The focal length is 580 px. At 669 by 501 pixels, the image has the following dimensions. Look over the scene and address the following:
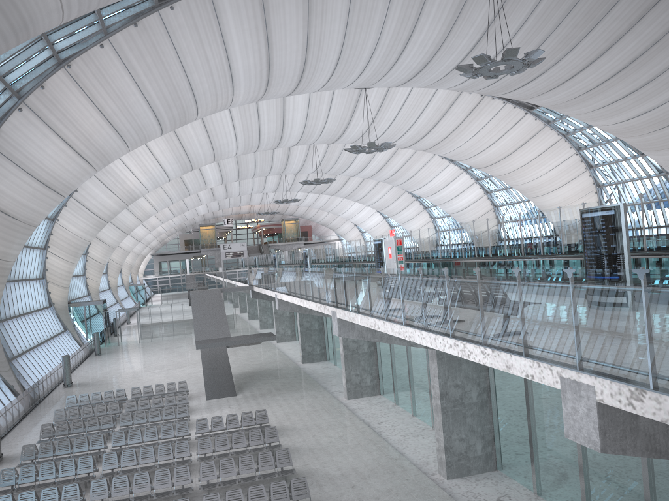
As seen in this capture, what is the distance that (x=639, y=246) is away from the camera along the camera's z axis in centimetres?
1318

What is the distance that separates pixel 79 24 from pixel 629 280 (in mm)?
22596

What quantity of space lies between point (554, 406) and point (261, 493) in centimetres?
735

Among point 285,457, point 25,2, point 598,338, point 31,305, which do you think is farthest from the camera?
point 31,305

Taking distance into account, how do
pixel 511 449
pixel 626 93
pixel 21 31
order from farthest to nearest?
pixel 626 93 > pixel 511 449 > pixel 21 31

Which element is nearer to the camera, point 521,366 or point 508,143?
point 521,366

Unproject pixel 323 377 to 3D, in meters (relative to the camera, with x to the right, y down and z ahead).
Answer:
(-0.61, 6.79, 30.95)

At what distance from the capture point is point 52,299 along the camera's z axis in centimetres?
4520

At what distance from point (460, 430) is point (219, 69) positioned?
68.2ft

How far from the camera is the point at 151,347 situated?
4802 centimetres

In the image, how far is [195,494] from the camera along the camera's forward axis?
1623 cm

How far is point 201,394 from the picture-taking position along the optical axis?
1131 inches

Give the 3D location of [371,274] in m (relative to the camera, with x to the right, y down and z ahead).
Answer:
(0.78, 0.50, 12.21)

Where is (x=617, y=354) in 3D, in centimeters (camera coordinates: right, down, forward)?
(262, 97, 537)

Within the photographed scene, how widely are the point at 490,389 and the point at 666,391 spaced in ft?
39.2

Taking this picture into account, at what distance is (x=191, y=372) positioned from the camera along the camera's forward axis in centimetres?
3497

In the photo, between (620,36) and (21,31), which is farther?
(620,36)

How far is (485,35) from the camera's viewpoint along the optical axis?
3162 centimetres

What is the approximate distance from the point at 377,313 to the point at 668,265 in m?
5.48

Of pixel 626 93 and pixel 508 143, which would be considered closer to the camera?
pixel 626 93

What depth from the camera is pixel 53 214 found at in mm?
42102

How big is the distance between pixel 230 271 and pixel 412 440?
31.6m

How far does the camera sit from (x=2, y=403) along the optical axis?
87.9 feet
